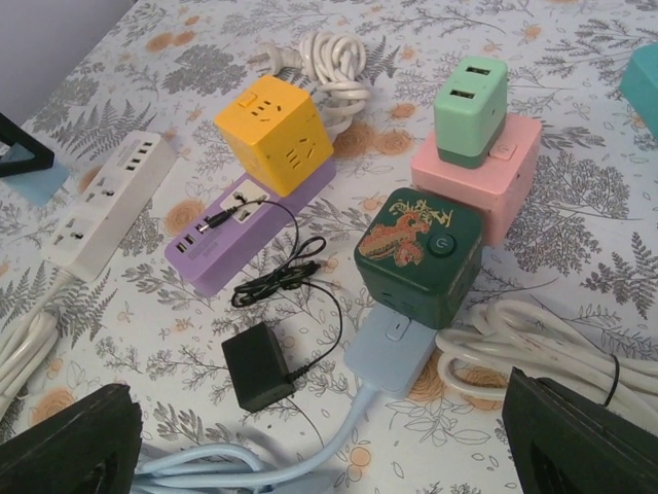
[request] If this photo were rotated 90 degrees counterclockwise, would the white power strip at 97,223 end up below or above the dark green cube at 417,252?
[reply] Below.
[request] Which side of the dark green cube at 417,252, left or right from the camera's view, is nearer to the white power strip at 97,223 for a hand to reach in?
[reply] Left.
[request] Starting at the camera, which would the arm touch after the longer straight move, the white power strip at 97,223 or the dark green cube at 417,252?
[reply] The white power strip.
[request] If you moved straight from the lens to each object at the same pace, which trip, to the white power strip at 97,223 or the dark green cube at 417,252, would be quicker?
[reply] The dark green cube.
